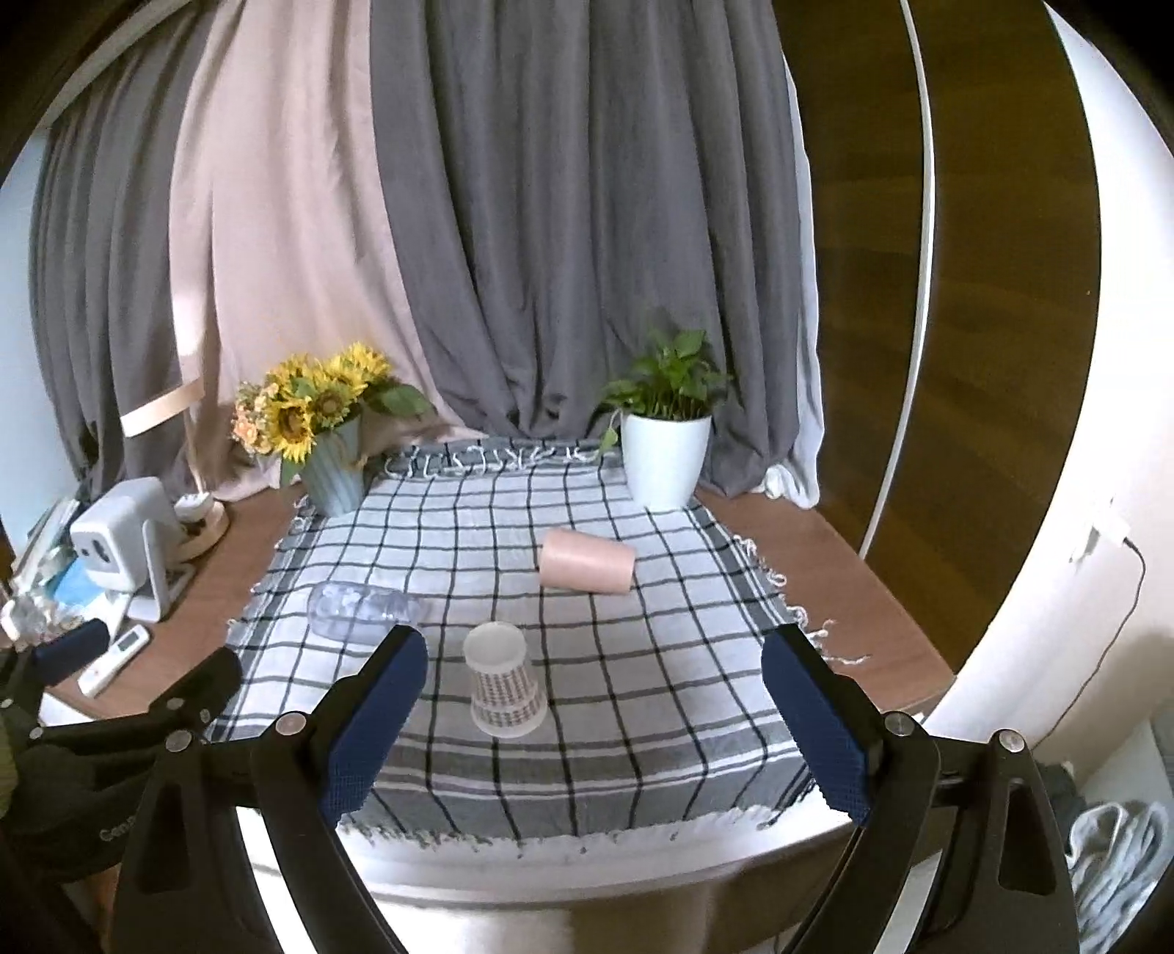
What's the minimum gripper opening that fits around the white plant pot at (x=662, y=452)?
A: 0.07 m B: 0.12 m
Answer:
B
Q: distance between the white plant pot at (x=662, y=452) and the cup at (x=507, y=707)?
A: 0.42 m B: 0.25 m
Answer:
A
